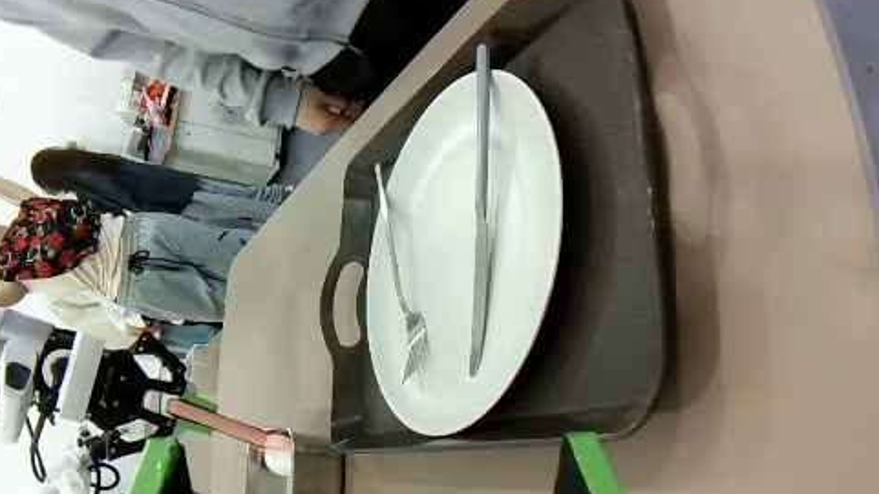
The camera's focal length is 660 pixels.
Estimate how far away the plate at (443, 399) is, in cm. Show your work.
Physical size: about 24.9 cm
Edges: (424, 434), (504, 74)
Apparent size = sqrt((504 - 424)^2 + (434 - 74)^2) = 369 px
Distance = focal length * physical size / apparent size = 660 * 24.9 / 369 = 44.5 cm
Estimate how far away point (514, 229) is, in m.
0.401
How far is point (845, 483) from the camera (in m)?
0.198
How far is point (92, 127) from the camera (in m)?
5.032
